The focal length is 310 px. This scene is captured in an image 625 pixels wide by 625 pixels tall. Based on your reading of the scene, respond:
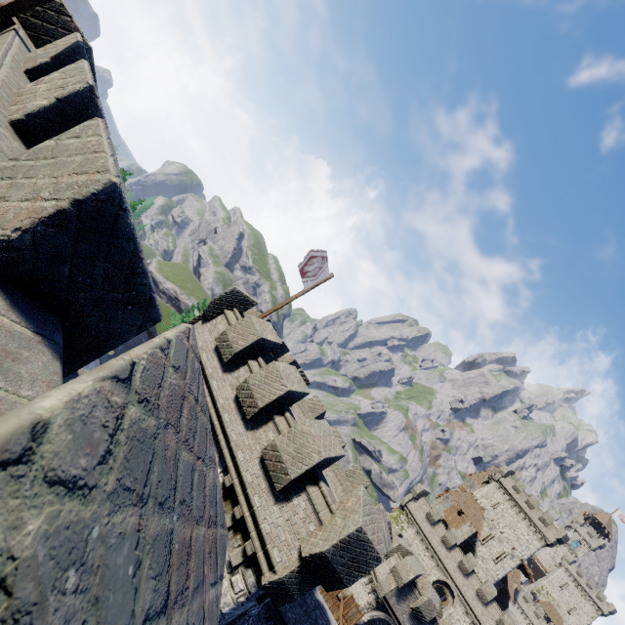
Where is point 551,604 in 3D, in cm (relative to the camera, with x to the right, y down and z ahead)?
(5864, 7159, 7675)

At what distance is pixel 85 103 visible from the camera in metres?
3.54

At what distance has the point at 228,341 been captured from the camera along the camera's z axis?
41.3 ft

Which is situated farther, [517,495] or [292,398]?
[517,495]

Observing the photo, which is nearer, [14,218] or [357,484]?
[14,218]

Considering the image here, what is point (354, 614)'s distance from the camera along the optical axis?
80.9ft

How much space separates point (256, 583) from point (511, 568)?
5894cm

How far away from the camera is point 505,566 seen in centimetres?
4775

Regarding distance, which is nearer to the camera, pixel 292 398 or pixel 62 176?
pixel 62 176

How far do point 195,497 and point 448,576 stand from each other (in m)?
53.3

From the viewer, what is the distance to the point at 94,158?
2.22 m

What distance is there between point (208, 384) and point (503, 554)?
6043 cm

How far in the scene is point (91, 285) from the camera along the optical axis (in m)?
2.34

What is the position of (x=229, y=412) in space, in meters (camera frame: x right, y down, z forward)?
(-3.01, 3.65, 11.41)

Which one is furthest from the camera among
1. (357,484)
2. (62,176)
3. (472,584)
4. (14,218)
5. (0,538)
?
(472,584)

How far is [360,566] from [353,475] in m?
10.7

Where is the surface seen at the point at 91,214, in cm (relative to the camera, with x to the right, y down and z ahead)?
(-143, -64, 203)

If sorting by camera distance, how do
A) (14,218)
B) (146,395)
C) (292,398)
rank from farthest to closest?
(292,398), (14,218), (146,395)

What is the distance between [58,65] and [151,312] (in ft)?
16.9

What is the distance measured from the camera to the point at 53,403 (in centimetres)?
57

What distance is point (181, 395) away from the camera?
1287 mm

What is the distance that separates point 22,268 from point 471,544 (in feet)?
219

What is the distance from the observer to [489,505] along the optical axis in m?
52.2
